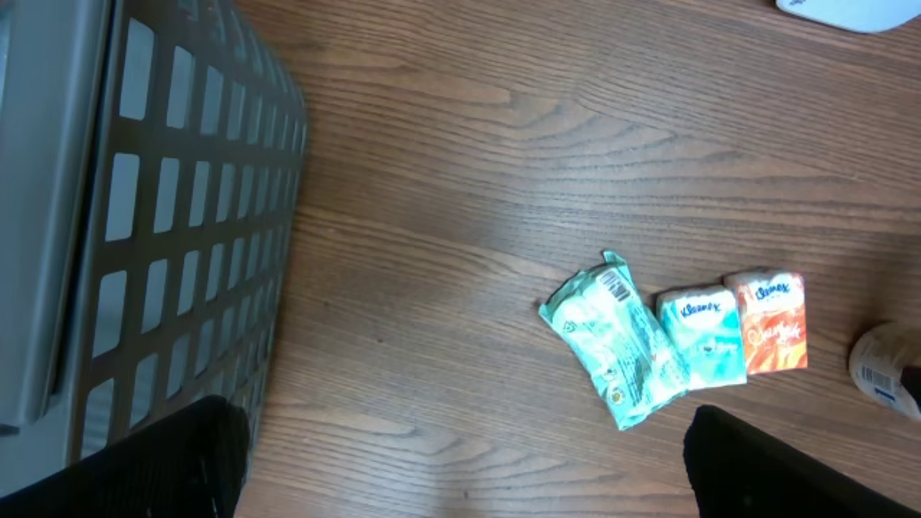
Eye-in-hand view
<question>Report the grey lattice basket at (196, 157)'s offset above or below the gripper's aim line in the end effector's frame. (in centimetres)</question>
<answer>Move 3.1 cm up.</answer>
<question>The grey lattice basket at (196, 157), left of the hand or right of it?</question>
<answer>It's left for the grey lattice basket at (196, 157).</answer>
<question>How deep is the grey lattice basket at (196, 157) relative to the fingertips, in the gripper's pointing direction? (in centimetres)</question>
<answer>Approx. 10.2 cm.</answer>
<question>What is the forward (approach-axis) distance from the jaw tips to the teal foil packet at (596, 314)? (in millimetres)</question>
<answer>233 mm forward.</answer>
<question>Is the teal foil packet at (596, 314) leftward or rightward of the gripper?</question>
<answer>Going by the photo, right.</answer>
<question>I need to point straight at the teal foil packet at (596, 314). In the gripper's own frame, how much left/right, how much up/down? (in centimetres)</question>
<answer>Move 10.2 cm right and 12.2 cm down.</answer>
